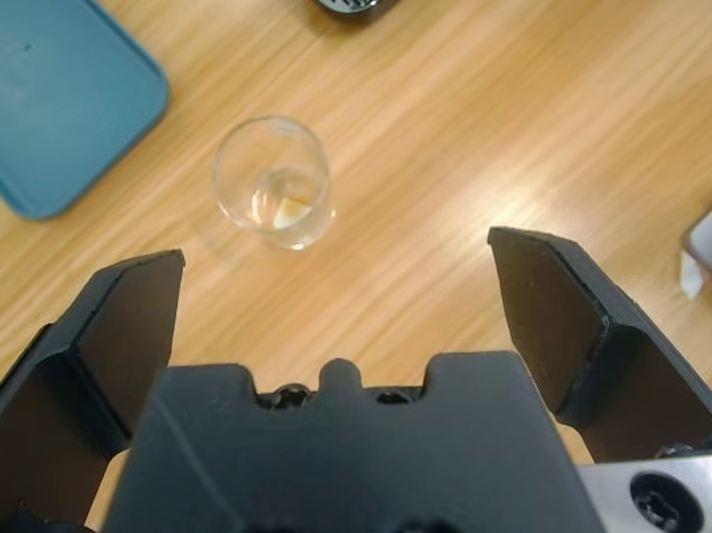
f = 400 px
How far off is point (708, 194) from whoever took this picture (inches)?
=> That's 12.0 in.
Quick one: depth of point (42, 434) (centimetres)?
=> 6.8 cm, roughly.
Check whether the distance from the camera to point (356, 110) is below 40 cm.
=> Yes
